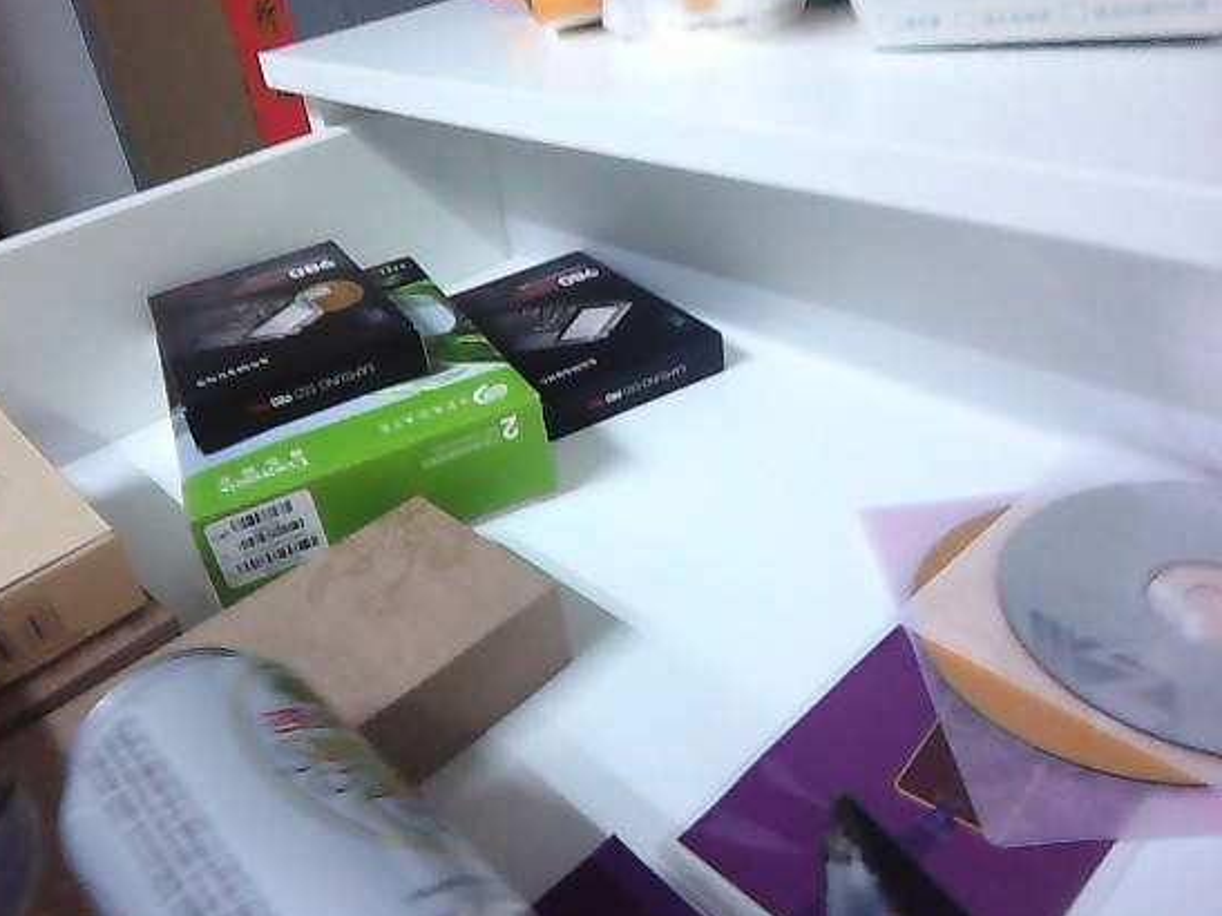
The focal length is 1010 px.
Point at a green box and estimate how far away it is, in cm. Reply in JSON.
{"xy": [454, 439], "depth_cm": 39.2}
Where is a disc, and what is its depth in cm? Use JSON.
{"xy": [1084, 564], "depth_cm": 32.6}
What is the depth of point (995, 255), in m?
0.387
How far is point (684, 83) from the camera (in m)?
0.363
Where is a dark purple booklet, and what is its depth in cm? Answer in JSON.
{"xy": [867, 742], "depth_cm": 29.3}
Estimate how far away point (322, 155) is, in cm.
53.6
